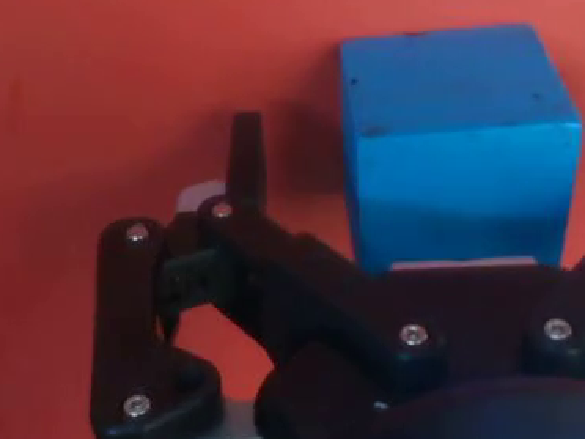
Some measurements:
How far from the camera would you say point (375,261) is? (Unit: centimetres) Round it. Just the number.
22
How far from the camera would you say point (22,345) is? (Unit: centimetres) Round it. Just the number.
31
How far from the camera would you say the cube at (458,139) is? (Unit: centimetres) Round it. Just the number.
20
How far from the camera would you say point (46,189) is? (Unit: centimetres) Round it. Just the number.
28
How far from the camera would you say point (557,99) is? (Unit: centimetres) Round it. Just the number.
21
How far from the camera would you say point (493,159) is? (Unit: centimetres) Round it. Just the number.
20
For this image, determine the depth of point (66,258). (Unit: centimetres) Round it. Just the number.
29
